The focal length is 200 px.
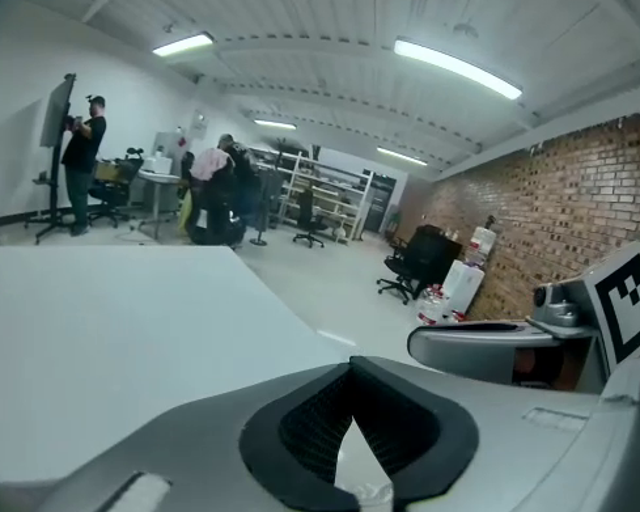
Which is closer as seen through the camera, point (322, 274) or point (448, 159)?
point (322, 274)

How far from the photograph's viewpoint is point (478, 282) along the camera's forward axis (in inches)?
68.33

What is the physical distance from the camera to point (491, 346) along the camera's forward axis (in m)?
0.094

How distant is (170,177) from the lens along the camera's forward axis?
2323mm

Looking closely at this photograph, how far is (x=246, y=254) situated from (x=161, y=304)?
237.9cm

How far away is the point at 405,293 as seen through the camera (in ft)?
8.408

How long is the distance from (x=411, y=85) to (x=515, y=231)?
223.8 cm

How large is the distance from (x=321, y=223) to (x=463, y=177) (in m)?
2.934

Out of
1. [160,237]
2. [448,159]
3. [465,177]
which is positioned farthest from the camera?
[448,159]

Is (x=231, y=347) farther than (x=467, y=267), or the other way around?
(x=467, y=267)

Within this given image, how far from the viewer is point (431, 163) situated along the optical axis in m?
3.964

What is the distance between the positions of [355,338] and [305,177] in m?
4.001

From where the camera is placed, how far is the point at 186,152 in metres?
2.860

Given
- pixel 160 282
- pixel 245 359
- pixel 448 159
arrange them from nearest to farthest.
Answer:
1. pixel 245 359
2. pixel 160 282
3. pixel 448 159

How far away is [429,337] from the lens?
13.3 cm

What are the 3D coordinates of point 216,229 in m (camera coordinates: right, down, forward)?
(-0.928, -0.232, 1.685)

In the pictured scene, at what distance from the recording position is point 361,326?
1.725 metres

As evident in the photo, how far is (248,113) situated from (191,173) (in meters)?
4.270

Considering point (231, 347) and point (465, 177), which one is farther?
point (465, 177)

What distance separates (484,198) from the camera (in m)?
2.154

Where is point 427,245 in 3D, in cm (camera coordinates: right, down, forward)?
(155.0, -15.3, 261.0)

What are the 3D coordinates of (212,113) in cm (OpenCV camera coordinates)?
(-241.8, -309.5, 356.5)

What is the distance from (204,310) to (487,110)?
336.4 centimetres
